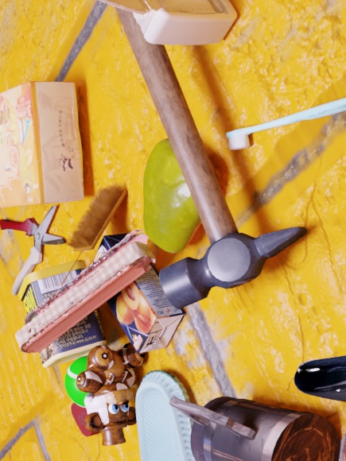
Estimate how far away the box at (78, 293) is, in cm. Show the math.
Opposite edges: (18, 346), (148, 244)
Real size parallel to the image plane ≈ 17.7 cm
Size in the image = √((148 - 18)² + (346 - 244)²) = 165 px
Focal length ≈ 730 px
Distance = focal length × real size / size in the image = 730 × 17.7 / 165 = 78.3 cm
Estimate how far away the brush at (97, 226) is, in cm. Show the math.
Opposite edges: (122, 185), (77, 259)
Real size parallel to the image plane ≈ 9.9 cm
Size in the image = √((122 - 77)² + (259 - 185)²) = 87 px
Distance = focal length × real size / size in the image = 730 × 9.9 / 87 = 83.1 cm
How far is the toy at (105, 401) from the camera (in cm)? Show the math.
Opposite edges: (126, 344), (112, 445)
Real size parallel to the image plane ≈ 11.7 cm
Size in the image = √((126 - 112)² + (445 - 344)²) = 102 px
Distance = focal length × real size / size in the image = 730 × 11.7 / 102 = 83.7 cm
